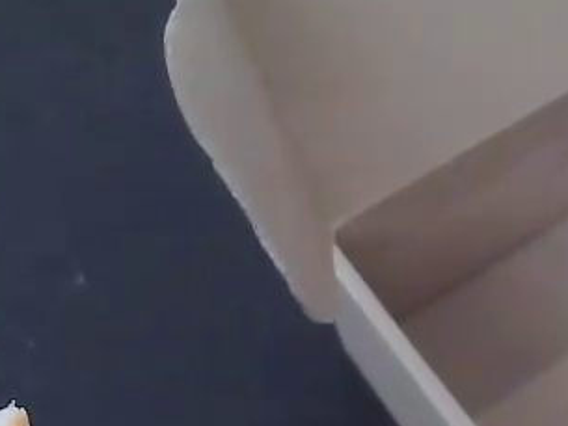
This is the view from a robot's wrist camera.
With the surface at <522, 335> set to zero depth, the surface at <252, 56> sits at -82 mm.
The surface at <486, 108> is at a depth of 339 mm.
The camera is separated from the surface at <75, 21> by 529 mm.
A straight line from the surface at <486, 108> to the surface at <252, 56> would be 83 mm long.
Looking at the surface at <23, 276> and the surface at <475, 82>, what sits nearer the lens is the surface at <475, 82>.
